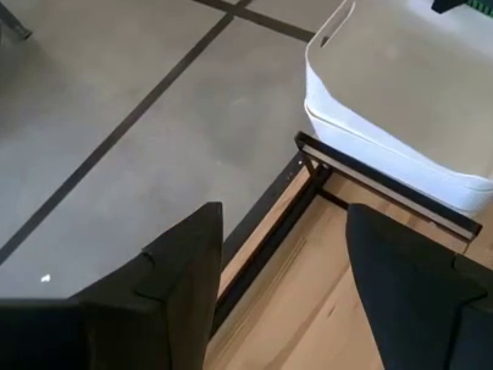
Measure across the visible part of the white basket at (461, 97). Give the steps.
True span ≈ 17.4 cm
Edges: (385, 173), (469, 9)
Apparent span = sqrt((469 - 385)^2 + (173 - 9)^2) = 184 px
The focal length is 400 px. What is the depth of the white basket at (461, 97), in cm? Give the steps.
Distance from the camera = focal length * true span / apparent span = 400 * 17.4 / 184 = 37.8 cm
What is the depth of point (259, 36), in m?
2.17
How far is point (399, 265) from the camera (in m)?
0.08
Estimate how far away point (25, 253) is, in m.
1.79
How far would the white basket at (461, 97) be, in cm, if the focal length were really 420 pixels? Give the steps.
Distance from the camera = focal length * true span / apparent span = 420 * 17.4 / 184 = 39.7 cm
